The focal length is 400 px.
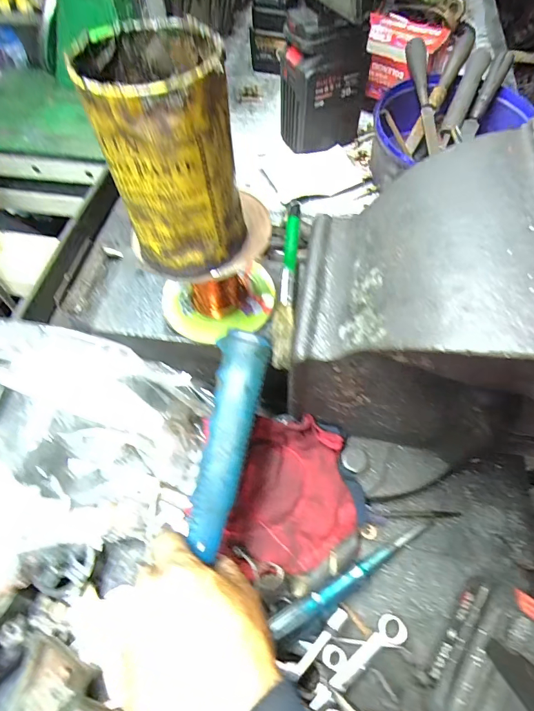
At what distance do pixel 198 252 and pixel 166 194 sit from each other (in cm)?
4.6

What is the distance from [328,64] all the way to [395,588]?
0.613 meters

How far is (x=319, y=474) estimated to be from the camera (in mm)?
377

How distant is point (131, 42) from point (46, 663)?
451mm

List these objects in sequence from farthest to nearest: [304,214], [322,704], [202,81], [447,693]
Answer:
[304,214] > [322,704] > [447,693] > [202,81]

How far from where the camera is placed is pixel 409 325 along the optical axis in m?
0.234

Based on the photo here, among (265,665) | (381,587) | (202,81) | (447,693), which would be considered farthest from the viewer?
(381,587)

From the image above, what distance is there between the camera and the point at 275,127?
0.657 metres

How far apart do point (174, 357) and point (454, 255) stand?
244mm

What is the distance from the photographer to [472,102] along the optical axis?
0.571m

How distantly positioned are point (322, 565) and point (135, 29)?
40.8 centimetres

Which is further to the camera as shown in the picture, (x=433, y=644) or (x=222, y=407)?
(x=433, y=644)

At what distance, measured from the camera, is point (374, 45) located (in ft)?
2.142

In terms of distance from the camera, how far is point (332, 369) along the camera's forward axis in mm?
288

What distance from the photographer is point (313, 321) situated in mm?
289

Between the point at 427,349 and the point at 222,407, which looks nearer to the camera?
the point at 427,349

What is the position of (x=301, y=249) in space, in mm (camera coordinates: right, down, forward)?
(45, -139, 518)

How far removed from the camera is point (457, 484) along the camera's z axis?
409 millimetres

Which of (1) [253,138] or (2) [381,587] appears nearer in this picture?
(2) [381,587]

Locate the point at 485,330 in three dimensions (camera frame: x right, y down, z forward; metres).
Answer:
(0.116, -0.013, 0.209)

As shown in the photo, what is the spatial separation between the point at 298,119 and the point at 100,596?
65.7cm

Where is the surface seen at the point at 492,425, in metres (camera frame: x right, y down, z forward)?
(0.167, 0.052, 0.293)

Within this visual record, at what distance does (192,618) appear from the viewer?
0.783 feet
